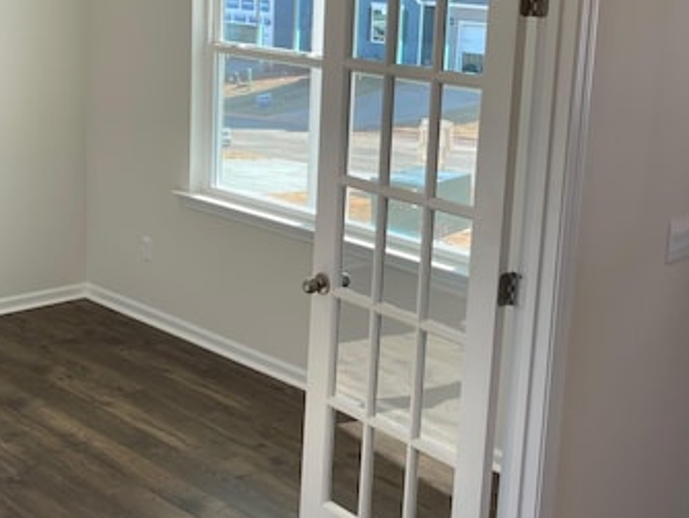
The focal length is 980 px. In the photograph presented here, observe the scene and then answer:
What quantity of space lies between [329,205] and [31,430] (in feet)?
6.00

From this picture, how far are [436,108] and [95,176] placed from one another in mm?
3346

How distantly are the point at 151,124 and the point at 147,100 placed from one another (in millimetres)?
123

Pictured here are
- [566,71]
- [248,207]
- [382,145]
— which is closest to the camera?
[566,71]

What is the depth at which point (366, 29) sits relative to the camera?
2.57m

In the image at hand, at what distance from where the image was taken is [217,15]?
4576 millimetres

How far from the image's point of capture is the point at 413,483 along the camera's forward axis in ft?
8.75

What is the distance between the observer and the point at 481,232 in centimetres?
237

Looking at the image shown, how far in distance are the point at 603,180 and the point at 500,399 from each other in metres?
0.70

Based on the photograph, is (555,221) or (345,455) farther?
(345,455)

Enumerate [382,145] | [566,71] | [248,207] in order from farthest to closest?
[248,207] > [382,145] > [566,71]

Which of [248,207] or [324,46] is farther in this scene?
[248,207]

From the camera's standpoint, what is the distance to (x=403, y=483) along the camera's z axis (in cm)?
271

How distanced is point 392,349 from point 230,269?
213 cm

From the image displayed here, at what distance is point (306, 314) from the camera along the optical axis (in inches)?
171

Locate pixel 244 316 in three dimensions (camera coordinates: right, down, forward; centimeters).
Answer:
(-46, 26, 467)

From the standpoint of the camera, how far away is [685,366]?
294 centimetres

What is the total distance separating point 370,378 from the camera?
2738 millimetres

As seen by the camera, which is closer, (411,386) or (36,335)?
(411,386)

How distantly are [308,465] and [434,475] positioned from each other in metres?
0.51

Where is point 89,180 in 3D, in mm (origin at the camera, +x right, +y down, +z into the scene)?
(-1350, -426, 5424)

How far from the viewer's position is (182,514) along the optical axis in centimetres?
340

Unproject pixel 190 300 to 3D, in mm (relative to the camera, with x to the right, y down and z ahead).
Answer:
(-743, 197, 4950)
